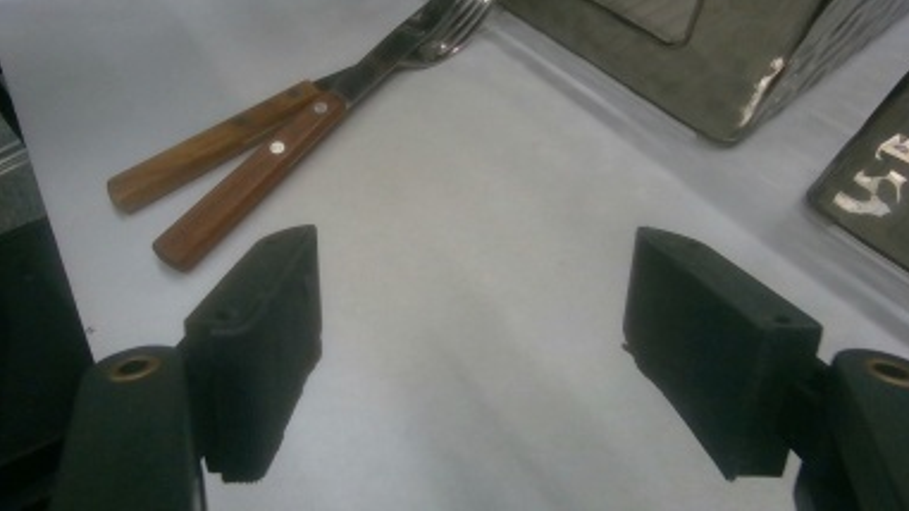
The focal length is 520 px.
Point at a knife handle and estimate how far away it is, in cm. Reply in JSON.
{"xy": [211, 218], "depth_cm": 19.8}
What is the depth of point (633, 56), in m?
0.223
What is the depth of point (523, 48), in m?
0.260
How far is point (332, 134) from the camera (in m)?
0.235
